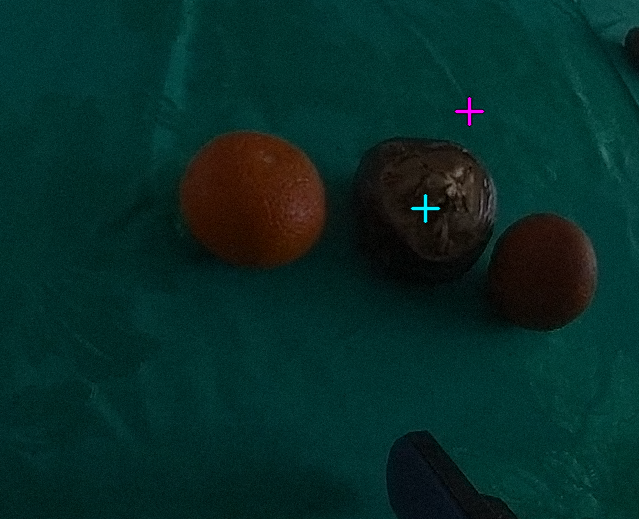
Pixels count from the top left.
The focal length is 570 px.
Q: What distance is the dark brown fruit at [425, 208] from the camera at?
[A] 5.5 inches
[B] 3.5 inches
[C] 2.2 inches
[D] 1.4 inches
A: A
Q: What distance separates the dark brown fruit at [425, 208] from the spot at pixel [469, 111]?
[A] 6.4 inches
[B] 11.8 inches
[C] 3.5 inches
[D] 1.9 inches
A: C
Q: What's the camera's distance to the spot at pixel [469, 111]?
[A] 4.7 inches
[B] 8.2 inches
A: B
